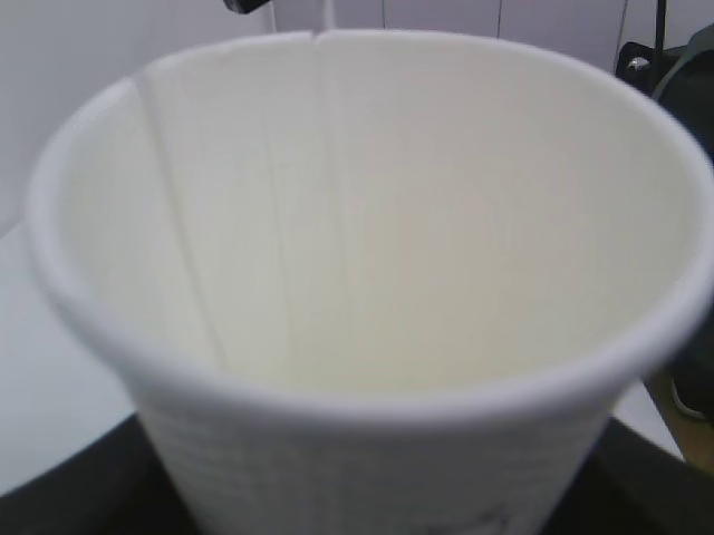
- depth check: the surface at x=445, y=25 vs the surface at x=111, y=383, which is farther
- The surface at x=445, y=25
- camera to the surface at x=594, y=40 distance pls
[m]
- Approx. 1.528m
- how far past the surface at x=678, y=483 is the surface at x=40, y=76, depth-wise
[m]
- Approx. 0.536m
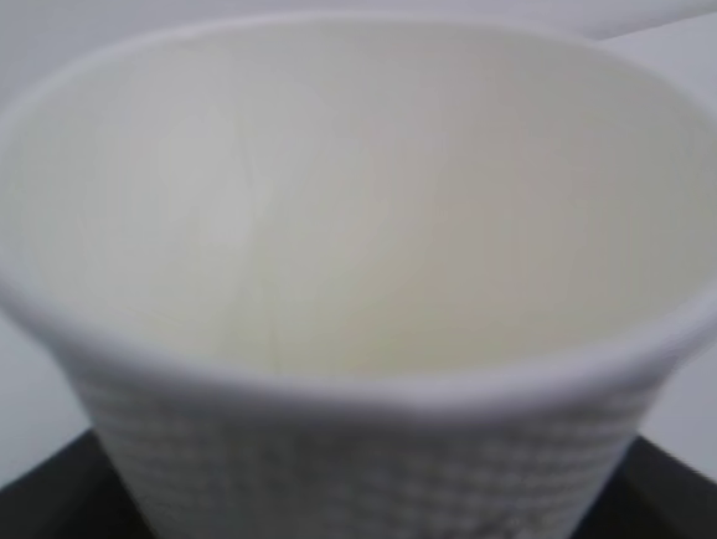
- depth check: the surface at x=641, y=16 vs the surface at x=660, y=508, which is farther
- The surface at x=641, y=16
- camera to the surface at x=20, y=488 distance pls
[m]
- Approx. 0.075m
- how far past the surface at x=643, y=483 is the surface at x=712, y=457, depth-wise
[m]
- Approx. 0.122m
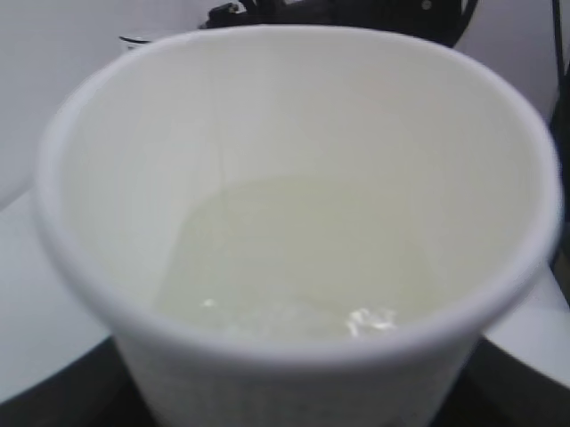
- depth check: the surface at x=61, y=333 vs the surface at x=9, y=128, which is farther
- The surface at x=9, y=128
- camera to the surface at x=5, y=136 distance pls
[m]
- Approx. 0.526m
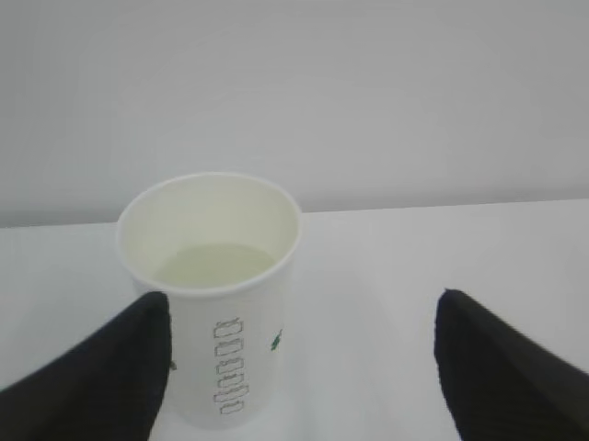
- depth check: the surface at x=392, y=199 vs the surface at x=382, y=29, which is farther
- The surface at x=392, y=199
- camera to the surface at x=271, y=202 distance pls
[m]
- Approx. 0.232m
